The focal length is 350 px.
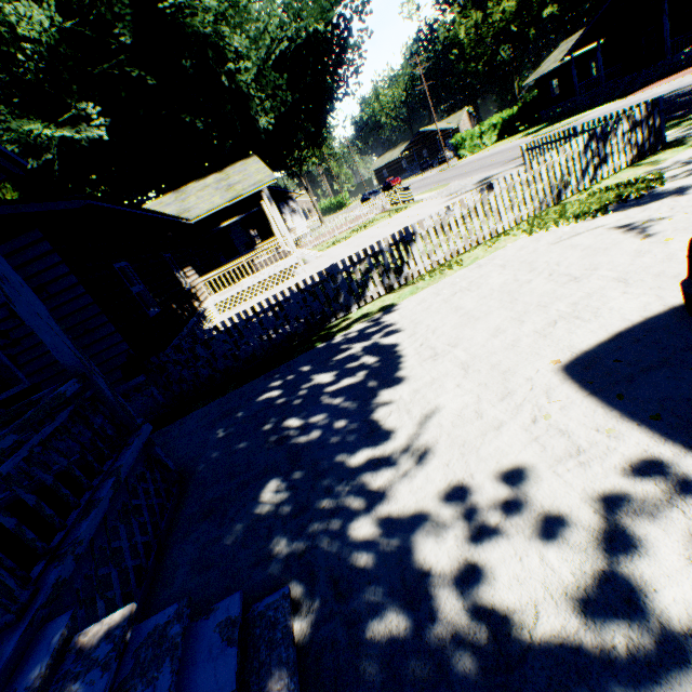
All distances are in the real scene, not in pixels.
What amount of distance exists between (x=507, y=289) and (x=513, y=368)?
2.44 meters

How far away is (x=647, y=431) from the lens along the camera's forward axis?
8.98 ft

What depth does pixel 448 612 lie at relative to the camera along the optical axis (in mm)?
2264

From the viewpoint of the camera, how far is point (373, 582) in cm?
264

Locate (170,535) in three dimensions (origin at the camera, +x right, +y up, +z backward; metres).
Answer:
(-2.12, -2.29, -4.18)

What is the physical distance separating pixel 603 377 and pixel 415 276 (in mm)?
5790

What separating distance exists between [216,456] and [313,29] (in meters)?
25.5

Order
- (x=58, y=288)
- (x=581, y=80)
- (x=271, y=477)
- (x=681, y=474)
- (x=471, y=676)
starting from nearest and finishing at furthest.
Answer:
(x=471, y=676)
(x=681, y=474)
(x=271, y=477)
(x=58, y=288)
(x=581, y=80)

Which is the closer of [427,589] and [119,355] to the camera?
[427,589]

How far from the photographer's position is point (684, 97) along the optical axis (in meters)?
14.5

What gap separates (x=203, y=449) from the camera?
5.77 m

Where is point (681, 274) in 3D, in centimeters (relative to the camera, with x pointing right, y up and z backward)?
(417, 89, -429)

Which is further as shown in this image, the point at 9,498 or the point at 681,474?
the point at 9,498

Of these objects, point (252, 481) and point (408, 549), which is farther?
point (252, 481)

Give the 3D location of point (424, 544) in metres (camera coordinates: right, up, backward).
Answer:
(0.62, -1.56, -2.73)

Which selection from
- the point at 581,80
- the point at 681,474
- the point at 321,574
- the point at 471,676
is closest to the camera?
the point at 471,676

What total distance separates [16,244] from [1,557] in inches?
259

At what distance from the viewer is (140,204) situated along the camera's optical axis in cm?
5703

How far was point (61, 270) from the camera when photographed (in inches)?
271

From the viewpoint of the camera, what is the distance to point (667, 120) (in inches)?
462

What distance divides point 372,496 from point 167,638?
1.86 m

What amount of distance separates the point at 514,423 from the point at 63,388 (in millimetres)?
4809

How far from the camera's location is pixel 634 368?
11.0ft
